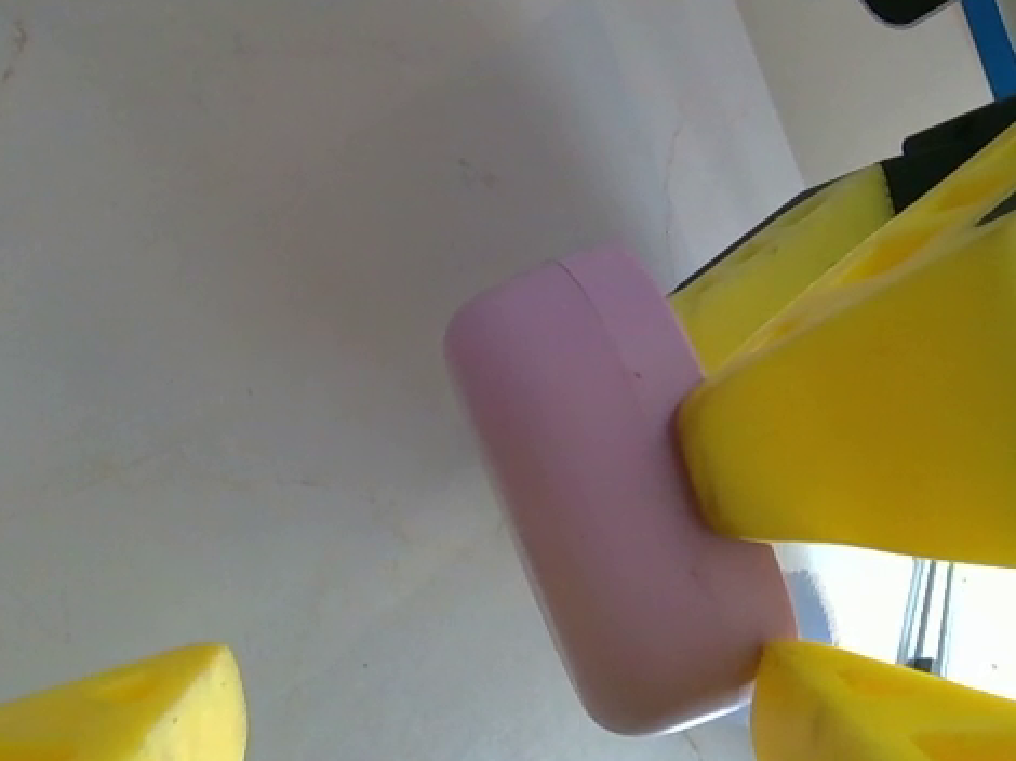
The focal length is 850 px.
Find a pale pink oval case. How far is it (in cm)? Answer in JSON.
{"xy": [573, 359], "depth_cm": 9.7}
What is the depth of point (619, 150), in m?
0.353
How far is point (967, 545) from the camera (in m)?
0.081
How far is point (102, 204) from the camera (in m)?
0.153
